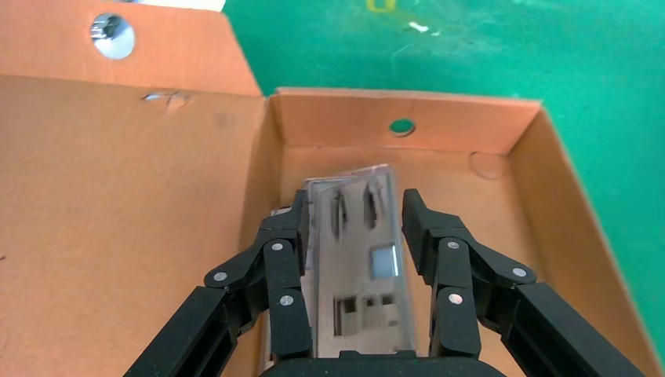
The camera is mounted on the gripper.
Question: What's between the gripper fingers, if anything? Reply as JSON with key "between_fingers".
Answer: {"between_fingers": "clear greyish flat package with dark and light blue patches"}

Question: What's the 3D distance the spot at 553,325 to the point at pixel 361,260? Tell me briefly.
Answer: About 114 millimeters, straight-line.

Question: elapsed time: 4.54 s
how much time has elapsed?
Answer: 4.54 s have elapsed.

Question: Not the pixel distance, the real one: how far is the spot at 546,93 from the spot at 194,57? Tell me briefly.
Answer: Around 287 millimeters, point to point.

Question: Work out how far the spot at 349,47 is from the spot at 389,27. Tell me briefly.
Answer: Estimated: 52 millimeters.

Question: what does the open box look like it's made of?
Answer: Brown cardboard

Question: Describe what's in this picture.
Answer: A black two-fingered gripper reaches into an open cardboard box around a clear, greyish flat package, with a green surface behind the box.

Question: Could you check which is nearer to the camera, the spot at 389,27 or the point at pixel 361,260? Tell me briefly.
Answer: That's the point at pixel 361,260.

